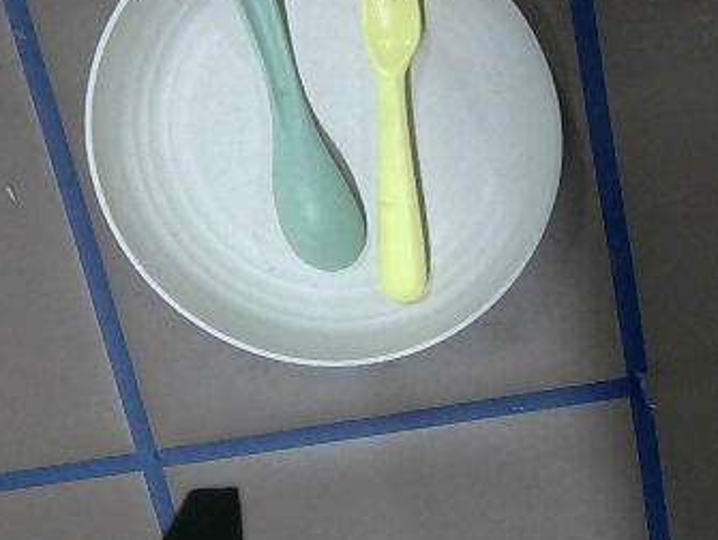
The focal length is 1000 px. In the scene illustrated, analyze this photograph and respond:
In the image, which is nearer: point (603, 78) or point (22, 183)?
point (603, 78)

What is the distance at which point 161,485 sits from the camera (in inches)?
20.26

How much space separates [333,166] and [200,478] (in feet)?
0.58

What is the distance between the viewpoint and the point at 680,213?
0.44 m

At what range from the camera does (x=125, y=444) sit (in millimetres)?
510

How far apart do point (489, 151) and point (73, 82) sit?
0.19 metres

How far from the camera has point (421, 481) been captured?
49.8 centimetres

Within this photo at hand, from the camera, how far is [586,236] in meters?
0.45

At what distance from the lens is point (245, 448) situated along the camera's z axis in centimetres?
50.3

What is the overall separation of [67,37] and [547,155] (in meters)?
0.21

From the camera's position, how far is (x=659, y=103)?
0.42 meters

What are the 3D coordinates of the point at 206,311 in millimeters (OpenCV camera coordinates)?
(-68, 18, 461)

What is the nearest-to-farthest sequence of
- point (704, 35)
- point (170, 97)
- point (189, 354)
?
point (704, 35), point (170, 97), point (189, 354)

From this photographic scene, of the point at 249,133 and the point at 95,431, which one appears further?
the point at 95,431

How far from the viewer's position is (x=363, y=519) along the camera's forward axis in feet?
1.67

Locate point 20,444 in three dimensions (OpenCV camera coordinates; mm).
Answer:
(-164, 84, 515)

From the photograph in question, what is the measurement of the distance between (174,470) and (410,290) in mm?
157

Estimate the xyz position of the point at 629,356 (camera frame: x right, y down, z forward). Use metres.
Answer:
(0.126, 0.041, 0.463)

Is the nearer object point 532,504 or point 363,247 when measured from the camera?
point 363,247

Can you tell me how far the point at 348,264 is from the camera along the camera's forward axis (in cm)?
46.1

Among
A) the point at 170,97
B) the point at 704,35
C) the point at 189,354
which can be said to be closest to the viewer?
the point at 704,35

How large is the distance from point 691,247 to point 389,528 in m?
0.20

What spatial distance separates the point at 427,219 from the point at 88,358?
0.584 ft
